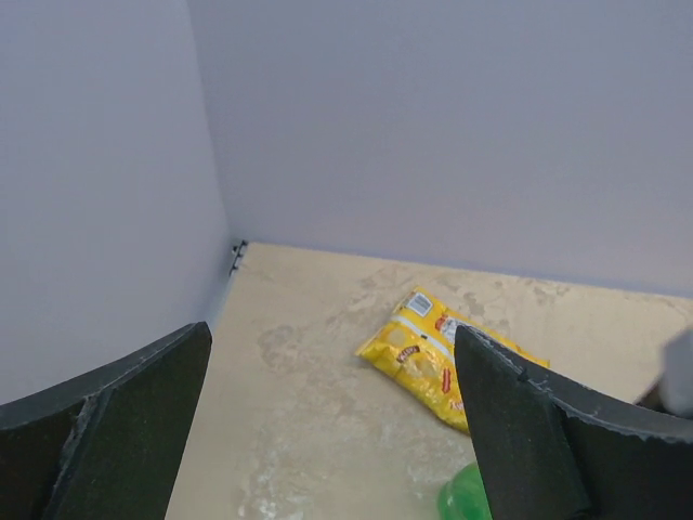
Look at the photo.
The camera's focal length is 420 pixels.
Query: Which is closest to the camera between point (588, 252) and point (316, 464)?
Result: point (316, 464)
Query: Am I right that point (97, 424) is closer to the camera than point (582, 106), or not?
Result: yes
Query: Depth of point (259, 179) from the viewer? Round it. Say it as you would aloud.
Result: twenty-six inches
